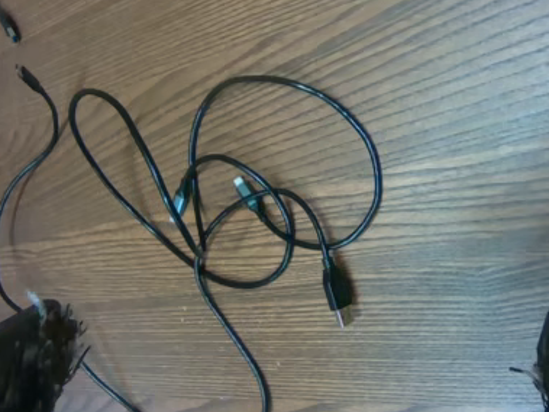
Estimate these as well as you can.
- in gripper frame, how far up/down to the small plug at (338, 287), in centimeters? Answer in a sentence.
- The gripper's vertical error to the small plug at (338, 287), expressed in its own frame, is 15.8 cm down.
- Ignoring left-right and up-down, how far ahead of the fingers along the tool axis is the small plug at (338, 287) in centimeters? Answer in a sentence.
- The remaining forward travel before the fingers are even with the small plug at (338, 287) is 20.0 cm.
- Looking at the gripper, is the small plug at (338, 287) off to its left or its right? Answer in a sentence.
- The lateral correction needed for the small plug at (338, 287) is to the right.
